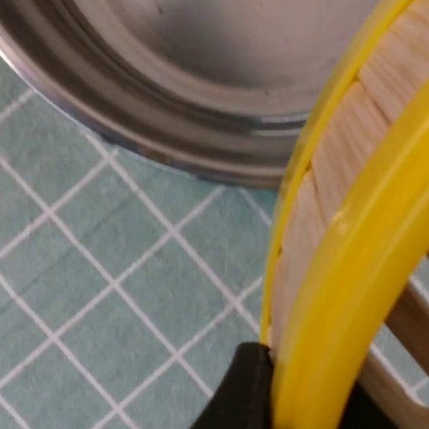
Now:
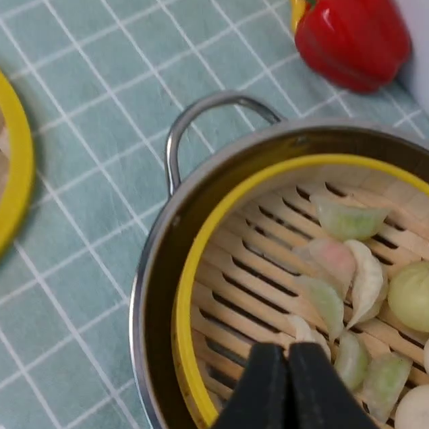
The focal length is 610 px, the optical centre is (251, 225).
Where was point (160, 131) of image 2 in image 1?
out of view
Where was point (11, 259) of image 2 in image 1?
out of view
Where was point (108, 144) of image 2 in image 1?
out of view
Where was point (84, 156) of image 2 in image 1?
out of view
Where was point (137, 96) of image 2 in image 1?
out of view
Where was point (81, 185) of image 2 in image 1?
out of view
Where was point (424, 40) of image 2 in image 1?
out of view
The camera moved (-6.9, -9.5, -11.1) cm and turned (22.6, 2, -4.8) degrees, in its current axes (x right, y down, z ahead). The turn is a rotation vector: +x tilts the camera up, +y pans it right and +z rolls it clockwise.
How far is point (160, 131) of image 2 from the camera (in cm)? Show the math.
Match in image 1: out of view, so can't triangulate
Depth by eye ~ 43.5 cm
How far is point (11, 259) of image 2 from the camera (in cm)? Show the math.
Match in image 1: out of view, so can't triangulate
Depth by eye ~ 38.6 cm
